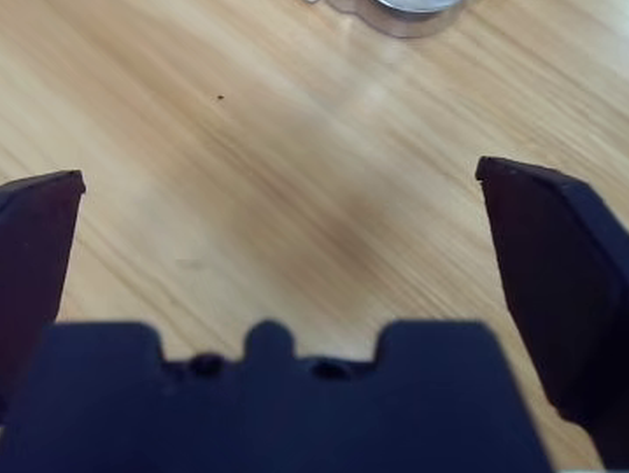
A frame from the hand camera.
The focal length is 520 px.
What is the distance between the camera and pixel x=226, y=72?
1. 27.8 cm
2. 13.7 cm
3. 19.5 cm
1. 27.8 cm
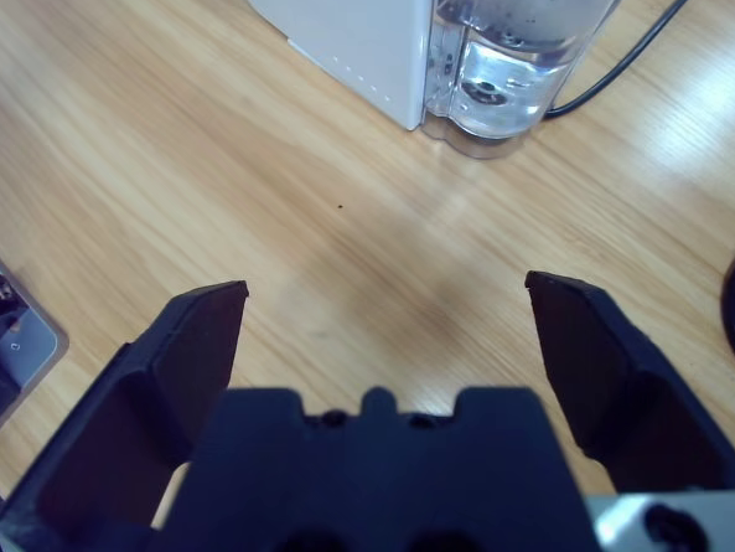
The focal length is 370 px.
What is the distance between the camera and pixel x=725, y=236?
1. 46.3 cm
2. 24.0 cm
2. 24.0 cm
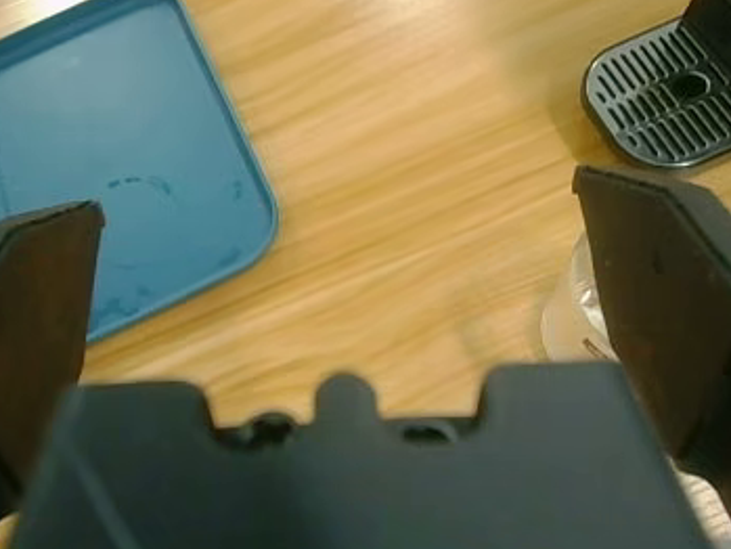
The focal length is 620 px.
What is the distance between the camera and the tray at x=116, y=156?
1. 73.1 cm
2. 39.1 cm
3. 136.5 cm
2. 39.1 cm
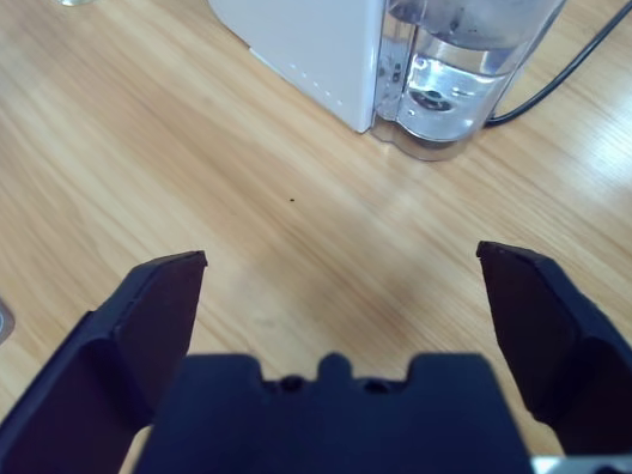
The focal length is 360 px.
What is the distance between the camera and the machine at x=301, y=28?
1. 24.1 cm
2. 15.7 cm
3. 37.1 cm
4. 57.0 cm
1. 24.1 cm
